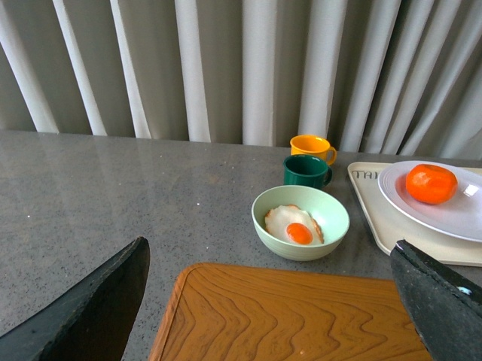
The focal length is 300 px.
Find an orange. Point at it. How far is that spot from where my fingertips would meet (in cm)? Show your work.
Where the fingertips would meet: pixel (266, 248), depth: about 10.2 cm
Orange: pixel (431, 183), depth: about 47.6 cm
Ahead = object depth - fingertip depth = 47.6 - 10.2 = 37.4 cm
Right of the fingertips: about 29.6 cm
Down from the fingertips: about -2.3 cm
Straight-line distance = sqrt(ahead^2 + right^2 + down^2) = sqrt(37.4^2 + 29.6^2 + (-2.3)^2) = 47.8 cm
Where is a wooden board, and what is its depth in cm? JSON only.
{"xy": [230, 312], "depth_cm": 32.1}
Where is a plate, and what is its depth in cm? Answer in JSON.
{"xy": [456, 218], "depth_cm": 47.8}
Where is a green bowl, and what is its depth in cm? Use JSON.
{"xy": [328, 212], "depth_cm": 43.4}
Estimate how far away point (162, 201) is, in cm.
51.1
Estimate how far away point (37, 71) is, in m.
0.661
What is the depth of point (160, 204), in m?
0.505
